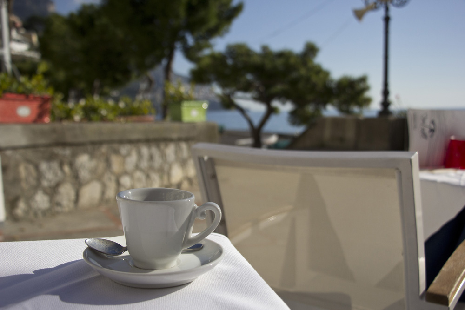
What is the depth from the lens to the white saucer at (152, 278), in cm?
51.4
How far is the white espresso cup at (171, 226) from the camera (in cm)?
53.3
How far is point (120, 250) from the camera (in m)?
0.586
